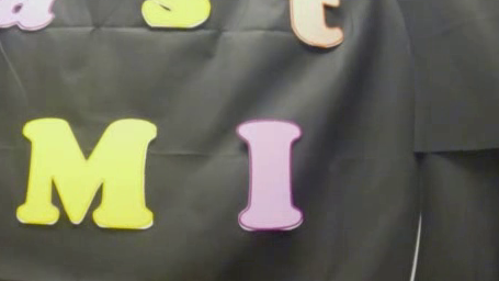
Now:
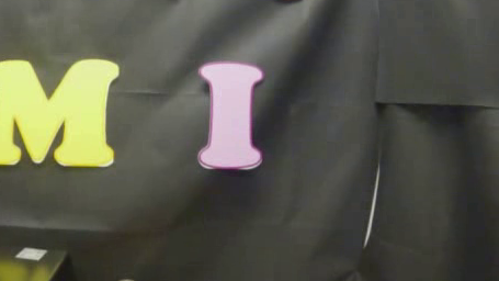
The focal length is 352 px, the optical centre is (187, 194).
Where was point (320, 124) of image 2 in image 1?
[360, 178]
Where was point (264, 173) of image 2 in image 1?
[306, 232]
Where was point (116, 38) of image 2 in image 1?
[153, 97]
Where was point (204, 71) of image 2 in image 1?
[242, 130]
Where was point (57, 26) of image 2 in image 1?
[93, 83]
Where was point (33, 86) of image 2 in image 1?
[71, 145]
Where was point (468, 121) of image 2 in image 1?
out of view
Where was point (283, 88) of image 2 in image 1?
[321, 143]
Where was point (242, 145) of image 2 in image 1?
[283, 205]
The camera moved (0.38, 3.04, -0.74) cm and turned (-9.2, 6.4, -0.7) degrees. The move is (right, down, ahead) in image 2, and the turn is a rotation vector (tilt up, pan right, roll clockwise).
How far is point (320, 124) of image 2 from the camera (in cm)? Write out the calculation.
Match in image 1: (360, 178)
Lens distortion: too large to triangulate
Depth by eye ~ 89.1 cm
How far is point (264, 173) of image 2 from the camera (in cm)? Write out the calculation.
Match in image 1: (306, 232)
Lens distortion: too large to triangulate
Depth by eye ~ 89.0 cm
